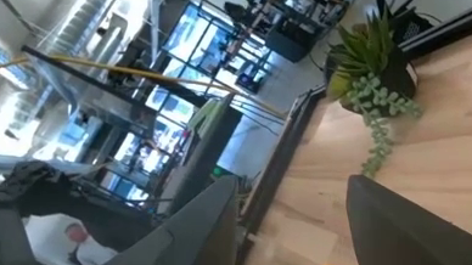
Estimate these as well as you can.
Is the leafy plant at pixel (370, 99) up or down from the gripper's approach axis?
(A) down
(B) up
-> (A)
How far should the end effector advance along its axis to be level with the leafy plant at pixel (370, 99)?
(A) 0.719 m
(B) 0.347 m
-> (B)
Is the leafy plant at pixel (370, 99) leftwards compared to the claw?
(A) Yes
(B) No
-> (B)
